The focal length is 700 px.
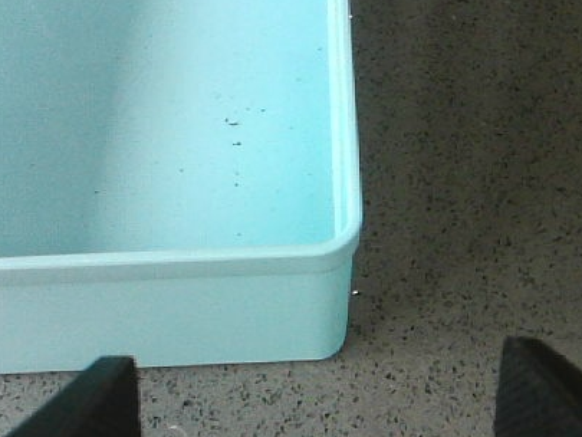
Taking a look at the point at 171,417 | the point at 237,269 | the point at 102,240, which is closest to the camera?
the point at 237,269

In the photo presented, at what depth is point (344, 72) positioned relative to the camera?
0.735 ft

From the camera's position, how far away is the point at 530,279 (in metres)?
0.313

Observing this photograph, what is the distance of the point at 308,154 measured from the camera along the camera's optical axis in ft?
1.204

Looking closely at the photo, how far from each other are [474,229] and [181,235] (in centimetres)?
14.1

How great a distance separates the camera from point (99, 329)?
0.878 feet

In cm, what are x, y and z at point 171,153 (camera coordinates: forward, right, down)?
(37.7, -6.3, -3.5)

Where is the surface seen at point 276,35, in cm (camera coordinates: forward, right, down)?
(42.2, -0.8, -10.9)

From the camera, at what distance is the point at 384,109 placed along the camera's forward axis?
383 mm

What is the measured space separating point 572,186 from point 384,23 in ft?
0.507

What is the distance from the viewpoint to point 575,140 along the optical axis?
356 mm

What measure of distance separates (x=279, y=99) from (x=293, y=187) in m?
0.062

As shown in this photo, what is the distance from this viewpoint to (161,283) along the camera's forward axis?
0.766 feet

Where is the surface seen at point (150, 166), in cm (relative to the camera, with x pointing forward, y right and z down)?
(37.3, -7.3, -2.7)

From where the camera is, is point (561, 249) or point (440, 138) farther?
point (440, 138)

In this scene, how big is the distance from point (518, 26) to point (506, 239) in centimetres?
15.1

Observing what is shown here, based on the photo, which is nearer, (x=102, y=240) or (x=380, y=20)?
(x=102, y=240)

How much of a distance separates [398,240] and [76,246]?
0.509 feet

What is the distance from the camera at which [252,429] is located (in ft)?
0.950

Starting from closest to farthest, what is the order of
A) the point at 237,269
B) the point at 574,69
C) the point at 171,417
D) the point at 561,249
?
the point at 237,269
the point at 171,417
the point at 561,249
the point at 574,69

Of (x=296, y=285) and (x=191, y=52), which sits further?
(x=191, y=52)

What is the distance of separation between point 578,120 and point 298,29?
17.0cm

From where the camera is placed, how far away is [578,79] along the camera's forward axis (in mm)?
380
